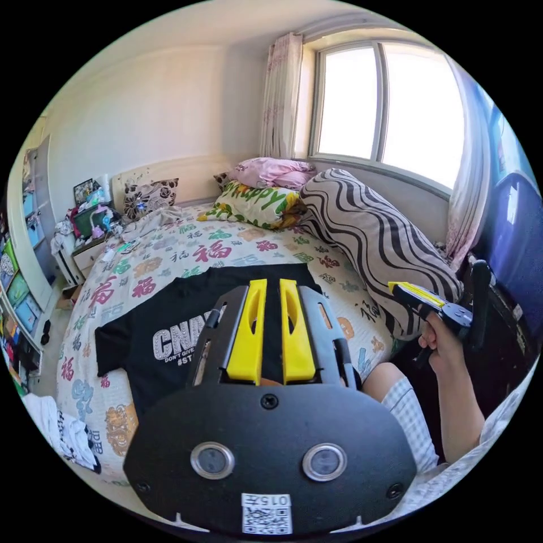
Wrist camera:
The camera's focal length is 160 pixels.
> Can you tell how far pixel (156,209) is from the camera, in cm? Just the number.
159.6
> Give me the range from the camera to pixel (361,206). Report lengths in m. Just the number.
0.768
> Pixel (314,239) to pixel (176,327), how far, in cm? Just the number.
115.0
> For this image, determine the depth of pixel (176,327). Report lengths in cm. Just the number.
56.2
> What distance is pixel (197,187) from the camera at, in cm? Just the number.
203.5
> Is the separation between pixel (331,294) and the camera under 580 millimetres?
no
